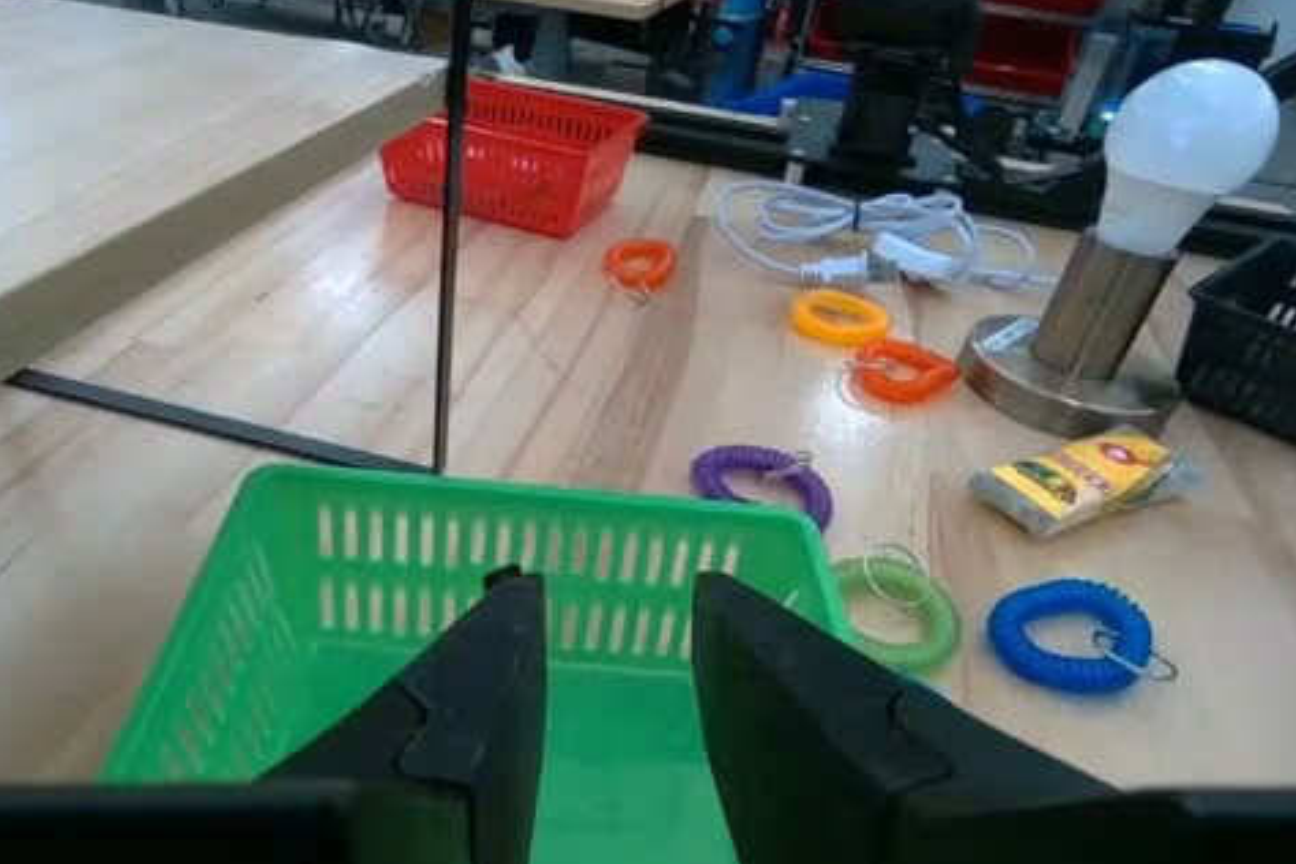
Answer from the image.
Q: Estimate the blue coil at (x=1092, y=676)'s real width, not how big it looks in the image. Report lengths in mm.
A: 55mm.
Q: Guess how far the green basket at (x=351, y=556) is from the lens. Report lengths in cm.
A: 25.0cm.
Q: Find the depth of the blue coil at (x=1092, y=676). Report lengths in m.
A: 0.275m.
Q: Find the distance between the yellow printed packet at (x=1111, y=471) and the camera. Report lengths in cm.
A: 35.0cm.
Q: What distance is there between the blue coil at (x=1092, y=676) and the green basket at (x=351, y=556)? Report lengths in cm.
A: 23.1cm.
